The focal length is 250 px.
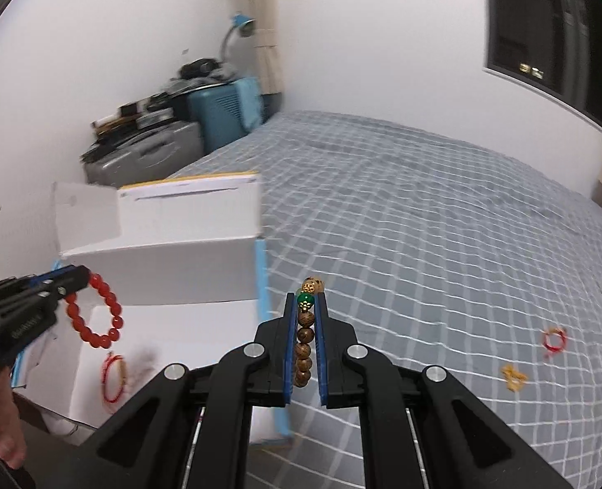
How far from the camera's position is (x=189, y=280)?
0.337m

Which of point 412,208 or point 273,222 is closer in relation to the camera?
point 273,222

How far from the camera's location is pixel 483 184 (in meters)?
0.702

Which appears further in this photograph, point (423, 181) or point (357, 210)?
point (423, 181)

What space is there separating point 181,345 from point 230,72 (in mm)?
1079

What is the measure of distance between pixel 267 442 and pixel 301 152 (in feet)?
2.844

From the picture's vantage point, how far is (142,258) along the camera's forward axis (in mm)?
299

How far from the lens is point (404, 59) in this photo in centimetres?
80.6

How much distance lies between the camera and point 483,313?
0.342 meters

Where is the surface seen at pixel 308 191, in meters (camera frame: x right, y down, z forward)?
(0.018, -0.140, 0.664)

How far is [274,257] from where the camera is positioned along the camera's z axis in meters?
0.452

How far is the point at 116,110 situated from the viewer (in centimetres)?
68.4

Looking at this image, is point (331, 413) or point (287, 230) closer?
point (331, 413)

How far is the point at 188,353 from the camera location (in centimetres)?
30.2

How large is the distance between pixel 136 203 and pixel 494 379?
745 millimetres

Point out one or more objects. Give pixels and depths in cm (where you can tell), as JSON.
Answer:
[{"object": "brown wooden bead bracelet", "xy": [303, 354]}, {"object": "red cord bracelet", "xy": [113, 376]}, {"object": "red string bracelet", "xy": [554, 338]}, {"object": "bed", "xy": [425, 234], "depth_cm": 52.7}]

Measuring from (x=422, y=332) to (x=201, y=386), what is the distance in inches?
13.67

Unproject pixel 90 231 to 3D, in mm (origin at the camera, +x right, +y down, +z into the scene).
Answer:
(-398, -22, 357)
